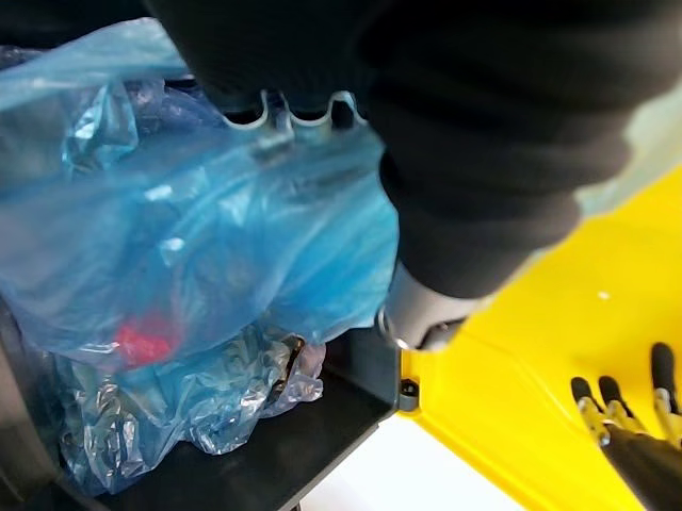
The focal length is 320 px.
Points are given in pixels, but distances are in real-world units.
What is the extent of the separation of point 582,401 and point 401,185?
240mm

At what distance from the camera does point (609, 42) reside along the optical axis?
1.41 inches

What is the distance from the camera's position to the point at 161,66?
13.9 centimetres

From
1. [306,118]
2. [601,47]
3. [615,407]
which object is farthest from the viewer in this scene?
[615,407]

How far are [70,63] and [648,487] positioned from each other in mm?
319

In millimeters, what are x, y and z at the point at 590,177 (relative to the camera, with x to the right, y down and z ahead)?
(39, -15, 53)

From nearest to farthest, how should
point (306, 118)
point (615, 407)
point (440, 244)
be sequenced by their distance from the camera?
point (440, 244) < point (306, 118) < point (615, 407)

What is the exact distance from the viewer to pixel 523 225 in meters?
0.06

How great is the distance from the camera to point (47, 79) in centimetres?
13.1

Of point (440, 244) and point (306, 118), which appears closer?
point (440, 244)

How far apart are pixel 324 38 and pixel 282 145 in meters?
0.08

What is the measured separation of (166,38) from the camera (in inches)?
5.21

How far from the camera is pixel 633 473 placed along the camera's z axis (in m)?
0.16

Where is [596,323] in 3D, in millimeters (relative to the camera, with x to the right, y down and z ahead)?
(174, 41, 231)

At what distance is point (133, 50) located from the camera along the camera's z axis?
13.2 cm

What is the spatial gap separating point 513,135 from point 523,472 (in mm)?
347

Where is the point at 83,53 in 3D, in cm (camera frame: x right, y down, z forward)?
(-11.0, -8.7, 12.9)

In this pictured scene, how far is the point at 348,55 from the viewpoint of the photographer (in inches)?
2.23

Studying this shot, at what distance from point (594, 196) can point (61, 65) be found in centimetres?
22.3

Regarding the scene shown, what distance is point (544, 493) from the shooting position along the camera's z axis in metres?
0.28

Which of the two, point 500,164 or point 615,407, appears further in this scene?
point 615,407

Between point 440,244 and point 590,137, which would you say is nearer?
point 590,137
